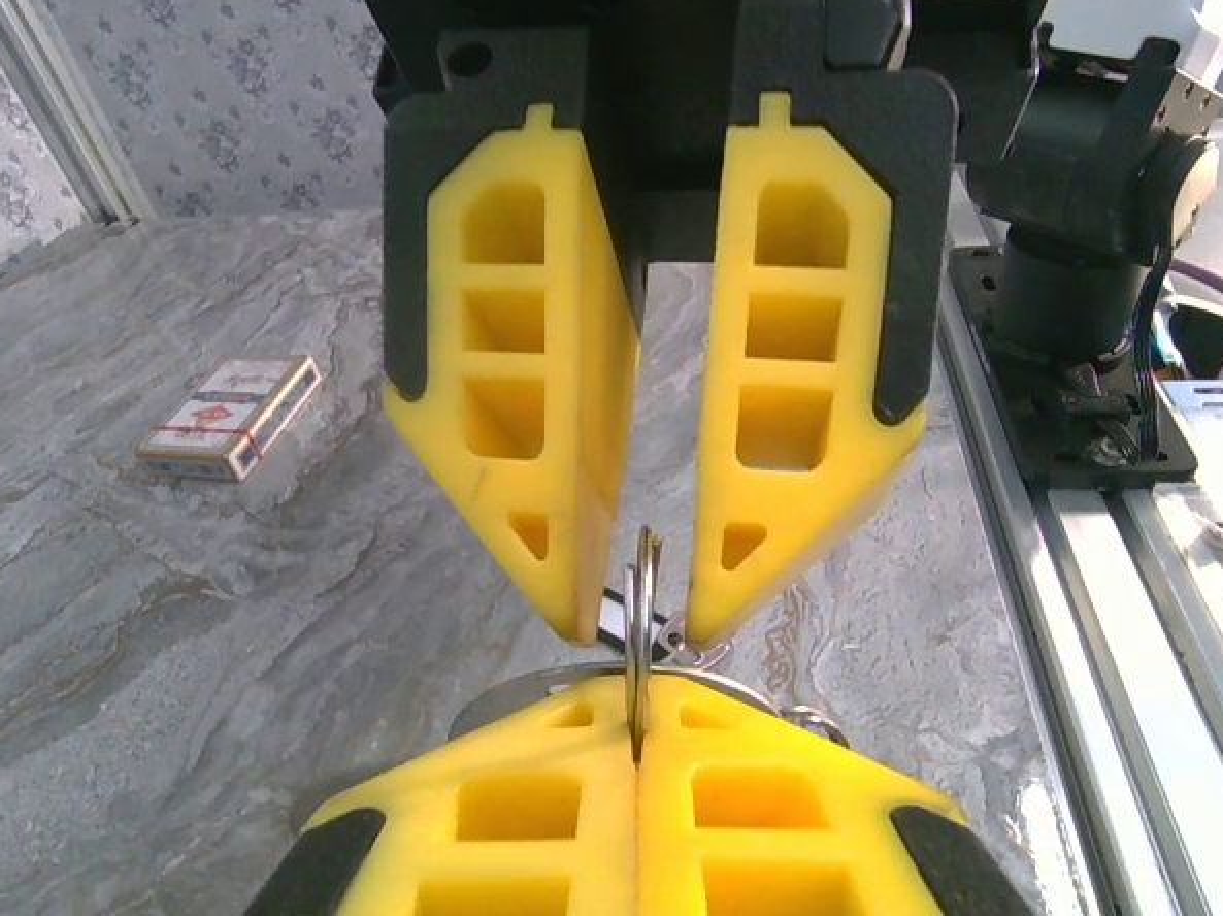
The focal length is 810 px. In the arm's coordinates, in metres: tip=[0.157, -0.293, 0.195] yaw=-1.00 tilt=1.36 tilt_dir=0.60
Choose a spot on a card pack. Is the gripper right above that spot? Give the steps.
Card pack: pixel (229, 417)
Spot straight below the gripper: below the image
Error right in the image ≈ -0.234 m
Error up in the image ≈ 0.287 m
Image right, in the arm's axes = (cos(yaw), sin(yaw)) = (cos(-1.00), sin(-1.00)) = (0.540, -0.841)
Image up, in the arm's axes = (-sin(yaw), cos(yaw)) = (0.841, 0.540)
Move = error right × image right + error up × image up = -0.234 × (0.540, -0.841) + 0.287 × (0.841, 0.540) = (0.115, 0.352) m
Goal = tip + move = (0.157, -0.293) + (0.115, 0.352) = (0.272, 0.059) m
Distance to move = √(0.115² + 0.352²) = 0.370 m
Lined up (within 0.02 m)? 0.370 ≥ 0.02, so no
